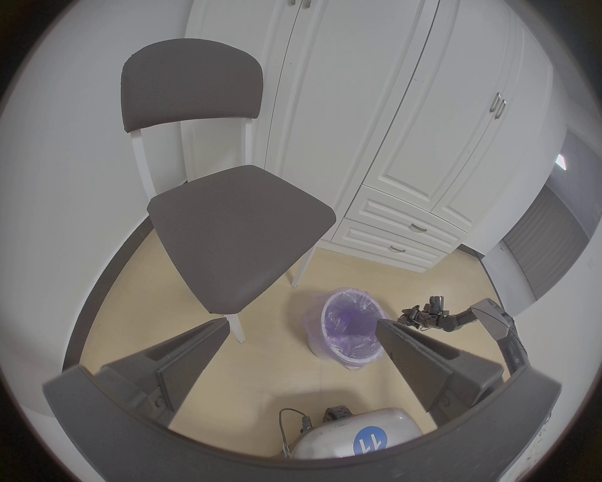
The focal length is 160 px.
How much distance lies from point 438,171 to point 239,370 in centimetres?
109.2

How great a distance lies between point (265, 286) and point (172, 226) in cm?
22.8

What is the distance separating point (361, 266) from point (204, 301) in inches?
34.74

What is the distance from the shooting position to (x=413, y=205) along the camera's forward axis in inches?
25.67

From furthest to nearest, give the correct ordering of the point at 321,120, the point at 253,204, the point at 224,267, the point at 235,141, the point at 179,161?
the point at 179,161, the point at 235,141, the point at 321,120, the point at 253,204, the point at 224,267

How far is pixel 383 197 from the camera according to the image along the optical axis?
649 millimetres

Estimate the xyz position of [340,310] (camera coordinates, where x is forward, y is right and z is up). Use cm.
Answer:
(53.0, 14.0, -24.0)

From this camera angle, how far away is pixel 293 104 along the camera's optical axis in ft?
1.45

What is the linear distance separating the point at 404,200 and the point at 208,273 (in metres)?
0.78

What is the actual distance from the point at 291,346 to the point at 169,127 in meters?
1.21

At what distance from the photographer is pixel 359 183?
62.7 centimetres

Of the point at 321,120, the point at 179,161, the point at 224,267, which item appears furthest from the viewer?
the point at 179,161

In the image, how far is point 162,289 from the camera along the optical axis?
55.3 centimetres

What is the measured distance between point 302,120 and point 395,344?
2.057ft

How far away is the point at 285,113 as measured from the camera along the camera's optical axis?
1.532 ft

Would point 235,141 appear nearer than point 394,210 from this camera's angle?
Yes

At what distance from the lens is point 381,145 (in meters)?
0.50

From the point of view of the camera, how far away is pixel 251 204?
0.38 meters

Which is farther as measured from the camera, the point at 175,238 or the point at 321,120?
the point at 321,120

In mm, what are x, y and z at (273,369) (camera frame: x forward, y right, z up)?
(490, -98, -461)

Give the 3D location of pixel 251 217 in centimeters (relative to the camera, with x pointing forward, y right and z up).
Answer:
(34.5, -10.7, 5.2)

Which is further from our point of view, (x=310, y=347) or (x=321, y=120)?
(x=310, y=347)

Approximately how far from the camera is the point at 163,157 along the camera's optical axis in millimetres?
653
